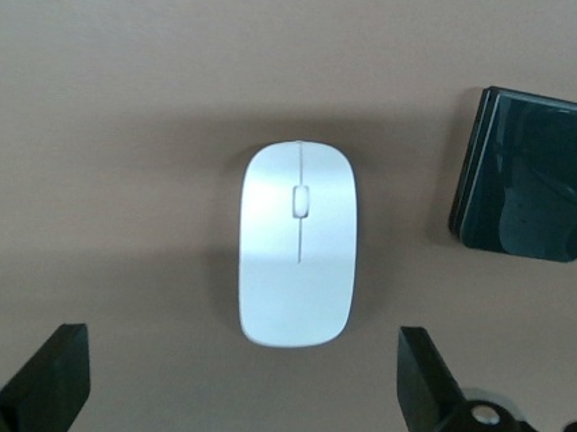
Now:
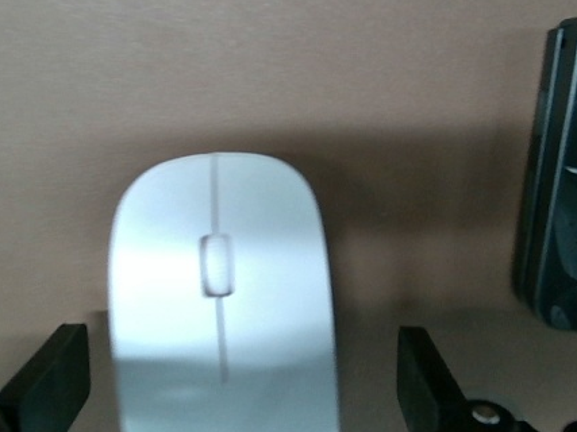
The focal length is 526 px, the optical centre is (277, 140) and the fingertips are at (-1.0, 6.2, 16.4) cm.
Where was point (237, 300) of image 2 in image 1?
[309, 220]
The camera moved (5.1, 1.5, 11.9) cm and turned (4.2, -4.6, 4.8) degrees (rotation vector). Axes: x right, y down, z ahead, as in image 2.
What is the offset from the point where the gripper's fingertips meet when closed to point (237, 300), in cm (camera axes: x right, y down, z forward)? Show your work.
Match in image 1: (309, 220)
Lens distortion: small
Without the rotation = (309, 220) rotated by (-4.2, 4.6, -4.8) degrees = (361, 256)
Shift in x = 361 - 237 = 124 px
Pixels from centre = 361 - 277 = 84 px
Depth = (focal length · move right - pixels from centre · move ahead) / shift = (526 · 5.1 - 84 · 11.9) / 124 = (2682.6 - 999.6) / 124 = 1683 / 124 = 13.6 cm
Right of the camera = (x - centre x) · depth / focal length = (237 - 277) · 13.6 / 526 = -1.0 cm
Down from the camera = (y - centre y) · depth / focal length = (300 - 140) · 13.6 / 526 = 4.1 cm
Offset = (right, down, depth) - fingertips = (-1.0, 4.1, 13.6) - (-1.0, 6.2, 16.4) = (0.0, -2.1, -2.8) cm
Is that point where the fingertips would close? no
